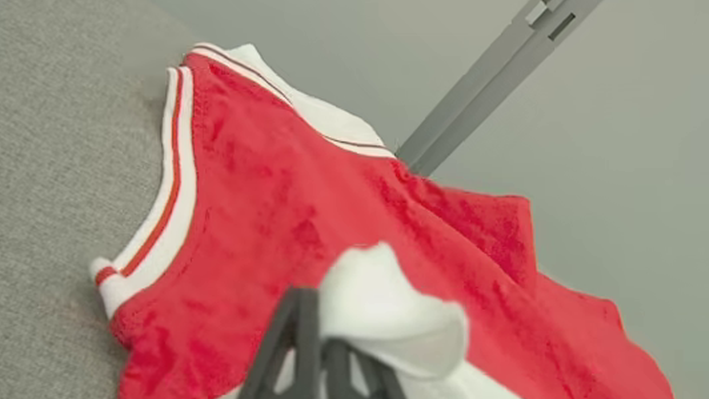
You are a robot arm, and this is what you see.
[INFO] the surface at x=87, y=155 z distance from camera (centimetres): 24.1
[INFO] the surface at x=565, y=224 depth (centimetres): 89.3
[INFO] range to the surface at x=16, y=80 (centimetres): 24.8
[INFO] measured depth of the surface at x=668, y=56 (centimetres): 77.3
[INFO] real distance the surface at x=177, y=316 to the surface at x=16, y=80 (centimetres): 11.9
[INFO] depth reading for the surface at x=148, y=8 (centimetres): 39.1
